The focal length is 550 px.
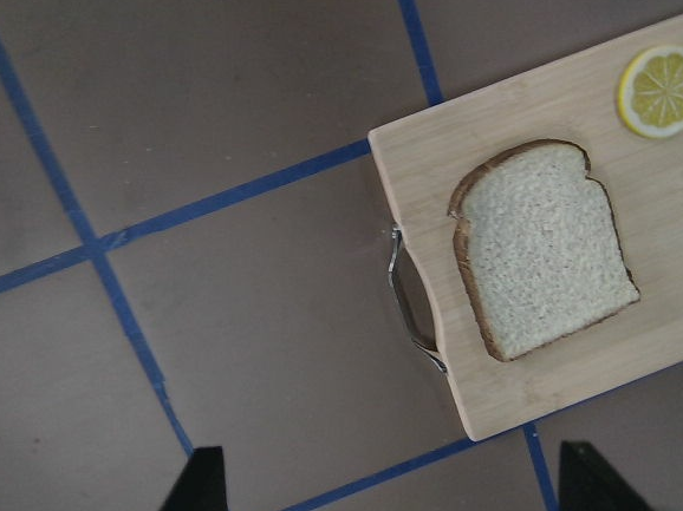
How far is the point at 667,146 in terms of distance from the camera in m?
0.359

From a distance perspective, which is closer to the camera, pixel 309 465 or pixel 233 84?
pixel 233 84

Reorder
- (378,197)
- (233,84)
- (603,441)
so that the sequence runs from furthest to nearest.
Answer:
(603,441)
(378,197)
(233,84)

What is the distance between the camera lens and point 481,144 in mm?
345

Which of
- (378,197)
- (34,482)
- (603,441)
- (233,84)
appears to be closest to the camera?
(233,84)

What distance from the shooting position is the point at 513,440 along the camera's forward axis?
41.8cm

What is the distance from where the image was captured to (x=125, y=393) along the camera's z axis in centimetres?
37.6

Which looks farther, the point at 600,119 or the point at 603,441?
the point at 603,441

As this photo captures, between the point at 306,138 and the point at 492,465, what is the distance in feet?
0.935

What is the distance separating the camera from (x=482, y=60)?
13.59 inches

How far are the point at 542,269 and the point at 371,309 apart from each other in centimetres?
11.8

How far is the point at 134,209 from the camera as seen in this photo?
0.346m

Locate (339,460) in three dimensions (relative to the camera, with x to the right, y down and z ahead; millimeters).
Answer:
(-1, 153, 406)

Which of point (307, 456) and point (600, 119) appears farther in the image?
point (307, 456)

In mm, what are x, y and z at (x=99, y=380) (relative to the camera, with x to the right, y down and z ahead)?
(-163, 85, 372)

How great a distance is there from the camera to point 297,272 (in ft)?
1.204

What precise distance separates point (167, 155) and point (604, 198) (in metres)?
0.278

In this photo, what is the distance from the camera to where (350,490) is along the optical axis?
414mm

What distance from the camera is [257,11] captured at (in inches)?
12.77

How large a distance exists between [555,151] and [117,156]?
27.0 centimetres

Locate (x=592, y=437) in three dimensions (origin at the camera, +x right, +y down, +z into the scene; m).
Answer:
(0.197, 0.143, 0.425)

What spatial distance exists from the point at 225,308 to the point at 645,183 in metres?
0.295

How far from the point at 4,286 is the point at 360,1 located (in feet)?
0.935
